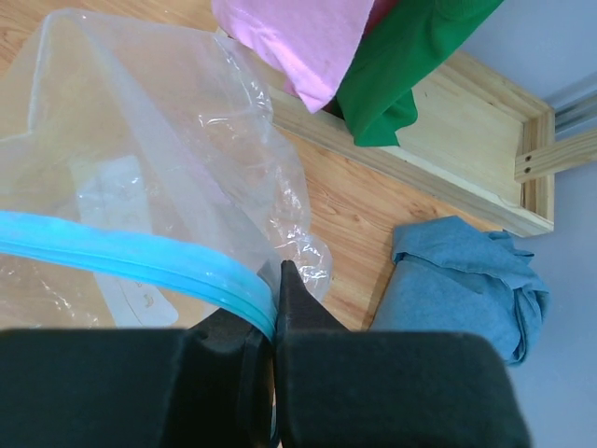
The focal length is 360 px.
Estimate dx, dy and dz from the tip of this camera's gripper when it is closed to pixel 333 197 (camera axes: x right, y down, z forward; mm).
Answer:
(56, -51, 328)

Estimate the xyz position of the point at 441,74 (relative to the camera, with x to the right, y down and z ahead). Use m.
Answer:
(0.246, -0.248, 0.607)

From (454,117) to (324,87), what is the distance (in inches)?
17.13

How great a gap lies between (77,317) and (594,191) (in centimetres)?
70.5

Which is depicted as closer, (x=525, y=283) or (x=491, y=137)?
(x=525, y=283)

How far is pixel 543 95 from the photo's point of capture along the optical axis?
0.639 metres

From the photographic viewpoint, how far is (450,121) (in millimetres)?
590

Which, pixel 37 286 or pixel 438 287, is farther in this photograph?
pixel 438 287

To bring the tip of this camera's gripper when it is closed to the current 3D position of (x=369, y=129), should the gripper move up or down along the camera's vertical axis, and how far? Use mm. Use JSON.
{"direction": "up", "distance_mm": 131}

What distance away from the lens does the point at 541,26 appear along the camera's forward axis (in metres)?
0.536

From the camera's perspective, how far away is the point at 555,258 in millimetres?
555

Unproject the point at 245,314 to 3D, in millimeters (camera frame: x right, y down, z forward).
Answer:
(-12, 22, 87)

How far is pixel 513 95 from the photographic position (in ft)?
2.047

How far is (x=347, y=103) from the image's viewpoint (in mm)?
401

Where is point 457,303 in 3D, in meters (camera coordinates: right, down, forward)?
(0.192, 0.098, 0.429)

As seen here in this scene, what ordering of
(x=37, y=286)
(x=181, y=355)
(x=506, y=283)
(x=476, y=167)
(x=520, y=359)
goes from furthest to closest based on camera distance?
(x=476, y=167)
(x=520, y=359)
(x=506, y=283)
(x=37, y=286)
(x=181, y=355)

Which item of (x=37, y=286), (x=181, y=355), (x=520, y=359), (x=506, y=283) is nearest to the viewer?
(x=181, y=355)

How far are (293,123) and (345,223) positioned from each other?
0.471ft

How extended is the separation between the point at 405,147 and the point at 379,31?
0.795 ft

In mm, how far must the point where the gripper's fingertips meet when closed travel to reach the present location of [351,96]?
288

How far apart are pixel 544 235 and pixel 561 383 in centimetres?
22.7

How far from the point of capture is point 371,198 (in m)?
0.501

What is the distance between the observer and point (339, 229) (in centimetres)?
47.0

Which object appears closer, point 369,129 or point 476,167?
point 369,129

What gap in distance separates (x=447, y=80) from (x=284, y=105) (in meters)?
0.344

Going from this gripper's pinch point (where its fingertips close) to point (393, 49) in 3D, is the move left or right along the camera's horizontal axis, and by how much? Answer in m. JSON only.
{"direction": "right", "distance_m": 0.085}

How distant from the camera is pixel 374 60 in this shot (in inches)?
12.77
